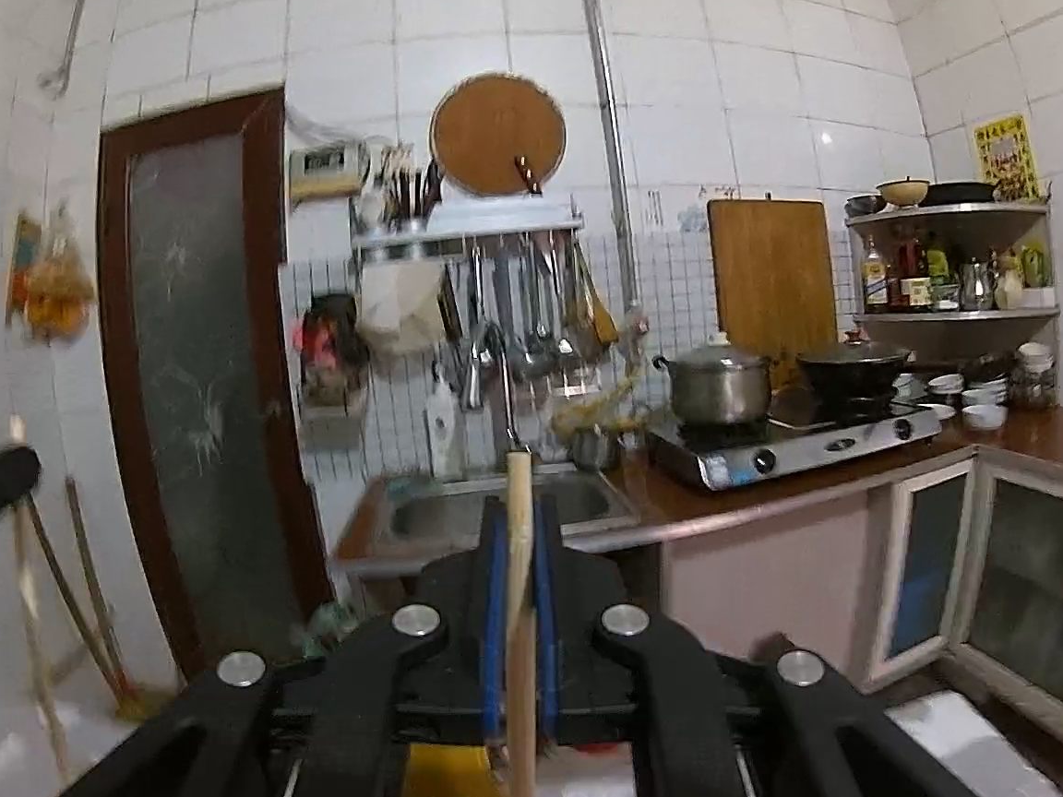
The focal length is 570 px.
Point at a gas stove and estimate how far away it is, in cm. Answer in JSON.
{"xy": [803, 436], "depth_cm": 111.3}
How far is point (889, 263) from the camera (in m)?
1.555
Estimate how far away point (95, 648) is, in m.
1.254
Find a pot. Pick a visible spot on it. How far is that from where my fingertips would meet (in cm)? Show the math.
Where the fingertips would meet: pixel (520, 518), depth ≈ 12.9 cm
Pot: pixel (722, 382), depth ≈ 118.7 cm
Ahead = object depth - fingertip depth = 118.7 - 12.9 = 105.8 cm
Right of the fingertips ≈ 44.9 cm
Down from the fingertips ≈ 0.9 cm
Total distance = √(ahead² + right² + down²) = √(105.8² + 44.9² + 0.9²) = 114.9 cm
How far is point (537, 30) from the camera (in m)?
1.484
